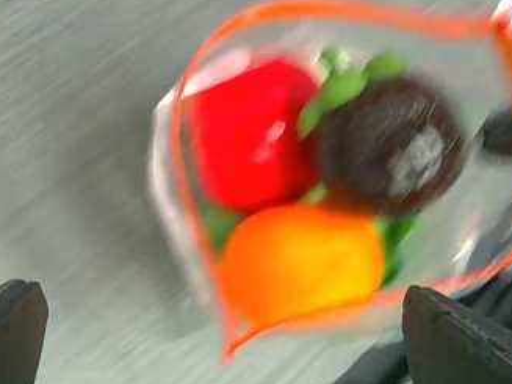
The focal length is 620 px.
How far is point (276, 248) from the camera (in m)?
0.268
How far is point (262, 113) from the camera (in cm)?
27.0
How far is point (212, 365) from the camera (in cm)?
42.0
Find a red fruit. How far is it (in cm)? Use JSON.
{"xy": [254, 163], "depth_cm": 27.2}
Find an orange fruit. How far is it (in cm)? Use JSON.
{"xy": [295, 260], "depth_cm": 26.6}
